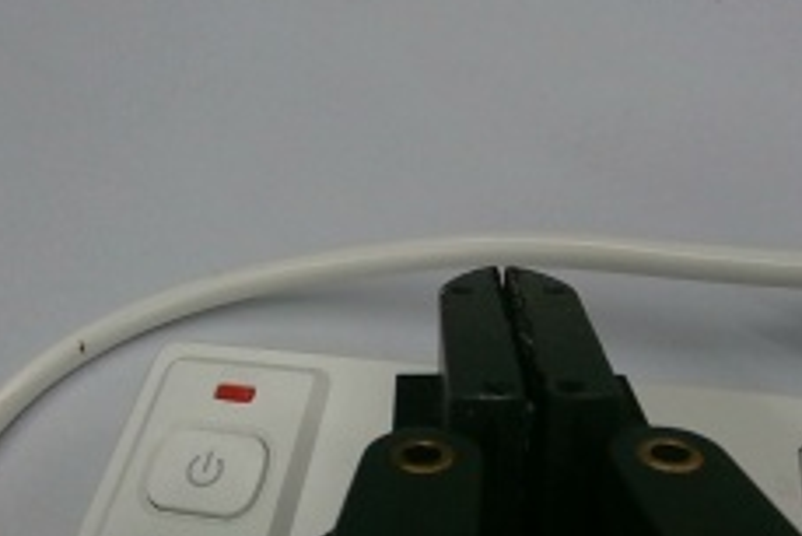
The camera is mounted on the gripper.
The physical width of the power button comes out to 17 millimetres.
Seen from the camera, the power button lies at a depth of 117 millimetres.
